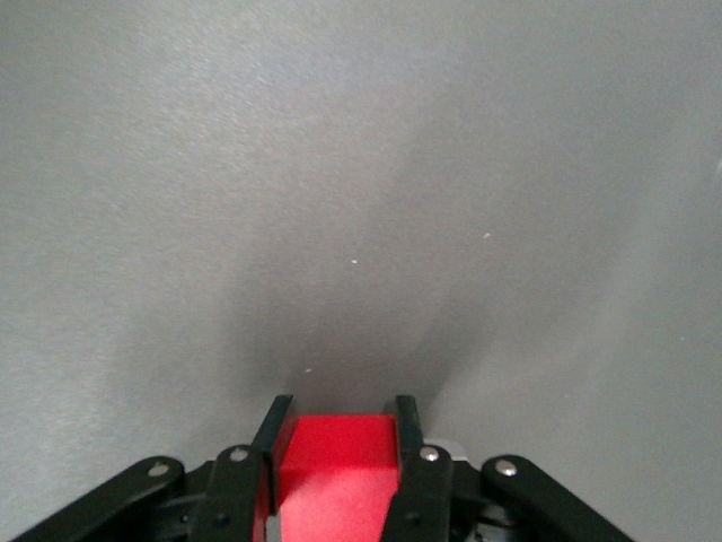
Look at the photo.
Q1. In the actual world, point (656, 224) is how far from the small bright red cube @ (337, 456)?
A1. Roughly 161 mm.

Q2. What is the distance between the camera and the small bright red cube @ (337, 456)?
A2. Roughly 127 mm.

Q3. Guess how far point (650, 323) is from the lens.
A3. Roughly 187 mm.

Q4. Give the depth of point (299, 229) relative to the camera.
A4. Roughly 156 mm.

